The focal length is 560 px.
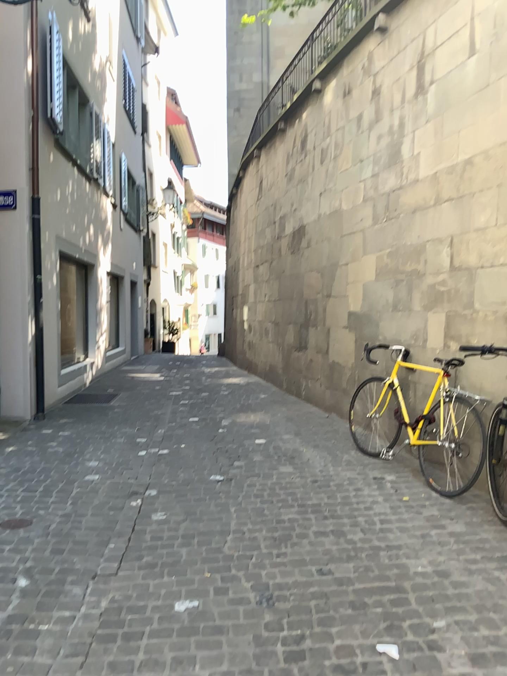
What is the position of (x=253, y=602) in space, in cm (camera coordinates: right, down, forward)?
(0, 118, 250)

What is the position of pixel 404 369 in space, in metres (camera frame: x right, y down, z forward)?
(1.24, 0.28, 4.68)

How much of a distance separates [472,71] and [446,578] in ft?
11.4

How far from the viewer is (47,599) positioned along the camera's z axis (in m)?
2.53

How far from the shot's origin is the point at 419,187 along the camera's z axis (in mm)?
4762

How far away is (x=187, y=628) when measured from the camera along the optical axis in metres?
2.32

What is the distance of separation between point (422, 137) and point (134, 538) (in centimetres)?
386

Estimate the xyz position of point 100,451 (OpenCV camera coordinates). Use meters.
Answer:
(-1.36, 1.02, 4.98)

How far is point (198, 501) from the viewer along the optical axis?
12.4ft

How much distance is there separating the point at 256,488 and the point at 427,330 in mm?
1862

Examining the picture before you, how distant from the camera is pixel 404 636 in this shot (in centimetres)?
222

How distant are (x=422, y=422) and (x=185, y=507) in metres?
1.86

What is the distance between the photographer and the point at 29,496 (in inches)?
150

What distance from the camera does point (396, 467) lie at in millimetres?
4383

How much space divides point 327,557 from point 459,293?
7.19 feet

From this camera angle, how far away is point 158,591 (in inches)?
103

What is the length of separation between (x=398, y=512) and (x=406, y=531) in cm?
28

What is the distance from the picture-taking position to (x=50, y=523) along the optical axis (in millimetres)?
3381
